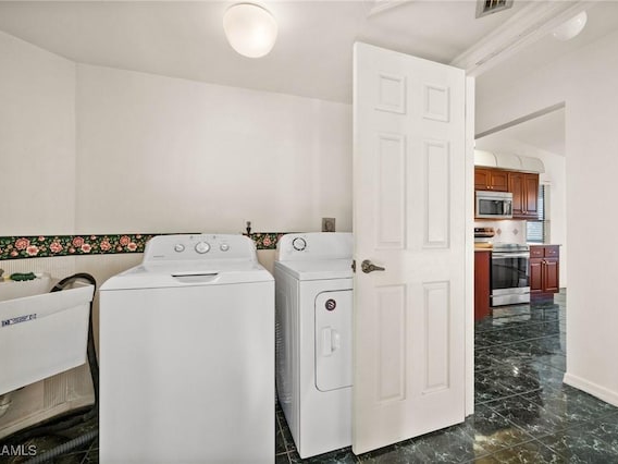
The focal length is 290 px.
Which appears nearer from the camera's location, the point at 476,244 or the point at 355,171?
the point at 355,171

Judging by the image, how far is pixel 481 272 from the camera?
3777 mm

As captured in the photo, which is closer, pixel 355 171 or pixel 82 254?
pixel 355 171

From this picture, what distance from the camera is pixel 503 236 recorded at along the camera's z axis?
5030 millimetres

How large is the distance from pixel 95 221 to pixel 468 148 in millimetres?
2447

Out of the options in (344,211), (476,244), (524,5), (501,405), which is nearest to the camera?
(524,5)

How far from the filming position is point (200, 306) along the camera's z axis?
1.26 m

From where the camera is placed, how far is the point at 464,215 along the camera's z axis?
171 cm

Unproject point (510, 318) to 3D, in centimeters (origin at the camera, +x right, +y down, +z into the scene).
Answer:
(254, 109, 364)

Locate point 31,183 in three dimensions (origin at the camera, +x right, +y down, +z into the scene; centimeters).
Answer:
(-168, -29, 176)

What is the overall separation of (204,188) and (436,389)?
2017 millimetres

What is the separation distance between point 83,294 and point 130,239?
616mm

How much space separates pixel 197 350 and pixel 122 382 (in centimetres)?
31

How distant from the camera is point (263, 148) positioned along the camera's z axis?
7.64ft

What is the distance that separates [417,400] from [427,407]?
9cm

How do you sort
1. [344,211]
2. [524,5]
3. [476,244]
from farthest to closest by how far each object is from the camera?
1. [476,244]
2. [344,211]
3. [524,5]

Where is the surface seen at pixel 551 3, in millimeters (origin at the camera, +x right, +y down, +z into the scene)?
(1104, -1040, 1322)

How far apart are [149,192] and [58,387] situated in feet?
4.45

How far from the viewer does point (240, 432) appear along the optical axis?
131 cm

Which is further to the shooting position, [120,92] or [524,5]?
[120,92]

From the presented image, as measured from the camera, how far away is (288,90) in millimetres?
2331

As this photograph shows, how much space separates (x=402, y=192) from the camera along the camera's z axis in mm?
1546

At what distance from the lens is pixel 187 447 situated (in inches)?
49.0
